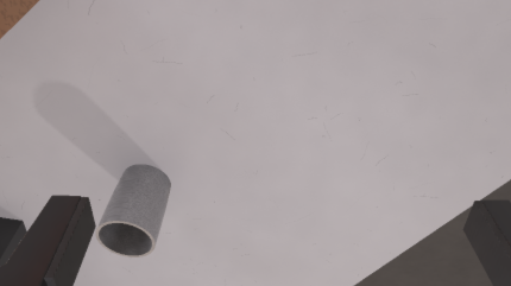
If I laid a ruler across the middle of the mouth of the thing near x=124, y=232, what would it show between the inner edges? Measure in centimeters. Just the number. 3
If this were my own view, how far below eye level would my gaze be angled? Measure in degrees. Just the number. 48
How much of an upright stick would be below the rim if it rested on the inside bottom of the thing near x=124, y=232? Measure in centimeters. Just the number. 4
